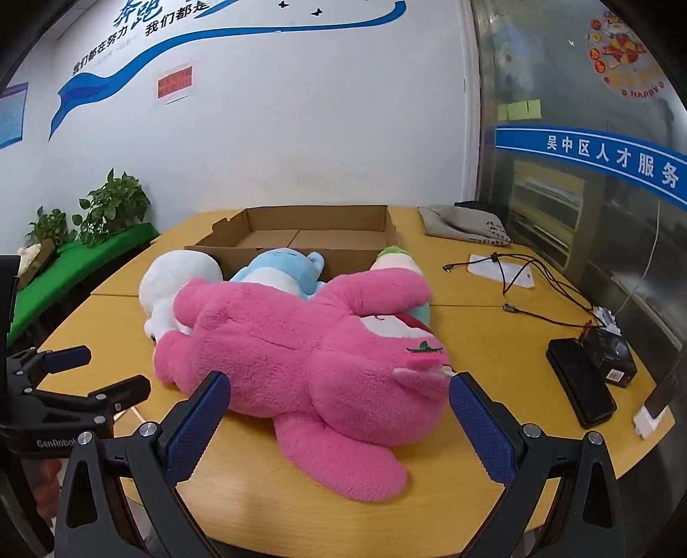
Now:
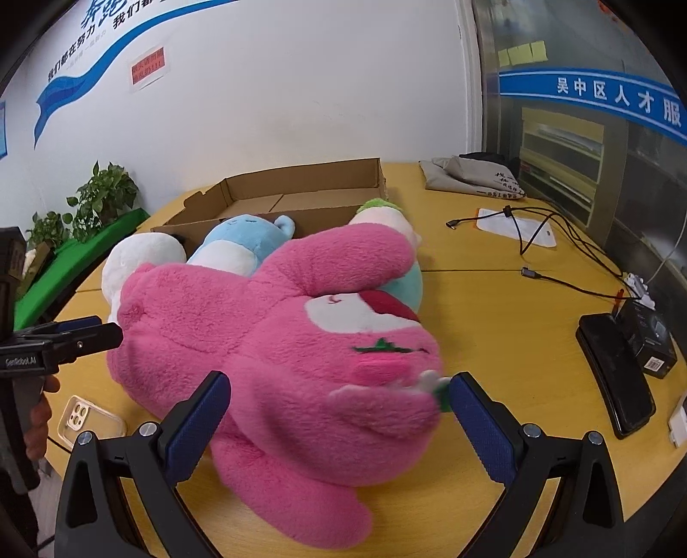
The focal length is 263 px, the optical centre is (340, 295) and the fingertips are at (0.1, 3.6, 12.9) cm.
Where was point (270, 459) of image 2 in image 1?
[331, 430]
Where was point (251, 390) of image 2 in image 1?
[337, 371]
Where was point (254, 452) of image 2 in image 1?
[319, 426]
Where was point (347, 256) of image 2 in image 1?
[386, 290]
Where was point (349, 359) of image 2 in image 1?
[401, 354]
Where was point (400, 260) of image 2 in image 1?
[422, 294]
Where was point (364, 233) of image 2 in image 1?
[398, 275]
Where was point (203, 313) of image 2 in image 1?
[286, 321]
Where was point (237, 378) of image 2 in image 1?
[324, 364]
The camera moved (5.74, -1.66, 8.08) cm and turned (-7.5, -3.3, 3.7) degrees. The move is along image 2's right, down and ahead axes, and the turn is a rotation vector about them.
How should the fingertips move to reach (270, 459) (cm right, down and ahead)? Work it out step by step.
Match in image 1: (331, 430)
Lens distortion: too large to triangulate
Depth: about 14.5 cm
Right of the camera: about -4.6 cm
Down from the camera: about 10.9 cm
Offset = (right, down, depth) - fingertips = (-4.6, 10.9, 14.5) - (0.1, 3.6, 12.9) = (-4.7, 7.3, 1.6) cm
Would the fingertips close on that exact spot? no
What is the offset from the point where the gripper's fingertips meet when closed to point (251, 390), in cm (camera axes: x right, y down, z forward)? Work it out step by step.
Match in image 1: (337, 371)
Lens distortion: small
With the camera's turn undone = (337, 371) rotated by (7.5, 3.3, -3.7) degrees = (356, 335)
Disparity in x = 356 - 251 = 105 px
Pixels from centre = 356 - 340 = 16 px
Depth = (focal length * move right - pixels from centre * move ahead) / disparity = (263 * 5.74 - 16 * 8.08) / 105 = (1509.62 - 129.28) / 105 = 1380.34 / 105 = 13.1 cm
Right of the camera: about -4.9 cm
Down from the camera: about 5.2 cm
Offset = (right, down, depth) - fingertips = (-4.9, 5.2, 13.1) - (0.1, 3.6, 12.9) = (-5.0, 1.6, 0.2) cm
Would the fingertips close on that exact spot? maybe
